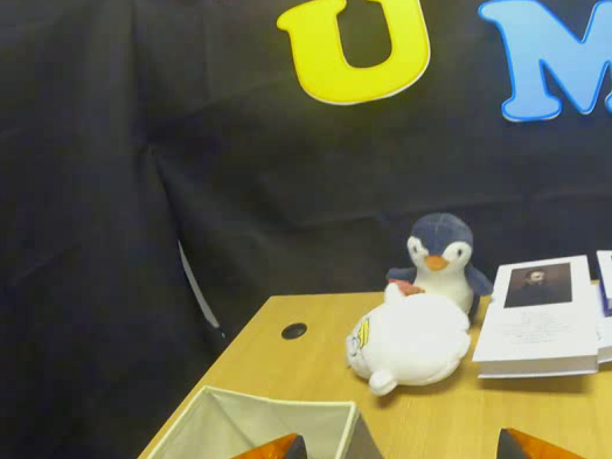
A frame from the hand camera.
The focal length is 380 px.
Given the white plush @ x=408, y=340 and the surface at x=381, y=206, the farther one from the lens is the surface at x=381, y=206.
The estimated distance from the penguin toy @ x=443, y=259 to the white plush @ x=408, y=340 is 6.2 inches.
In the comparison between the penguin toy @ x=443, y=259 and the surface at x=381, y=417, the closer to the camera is the surface at x=381, y=417.
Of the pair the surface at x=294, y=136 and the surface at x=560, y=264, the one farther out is the surface at x=294, y=136.
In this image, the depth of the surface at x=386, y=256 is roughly 34.2 inches.
